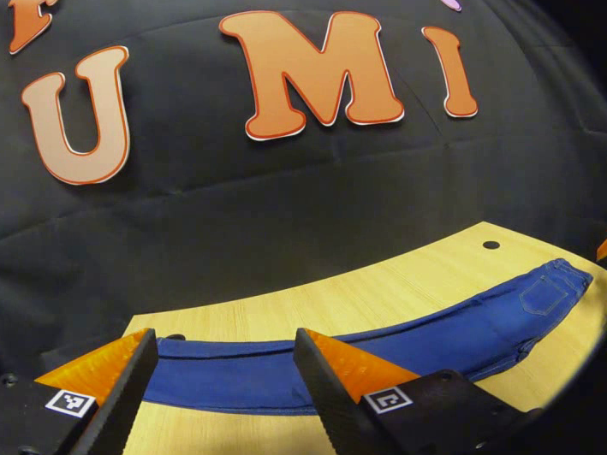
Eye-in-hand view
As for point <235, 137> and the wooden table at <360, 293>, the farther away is the wooden table at <360, 293>.
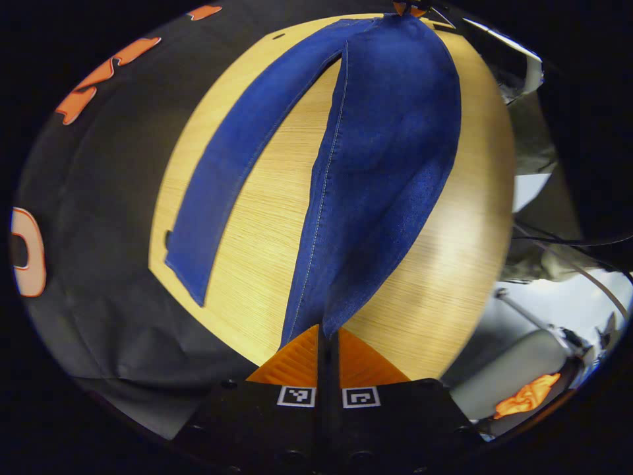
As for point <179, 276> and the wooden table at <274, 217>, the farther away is point <179, 276>.
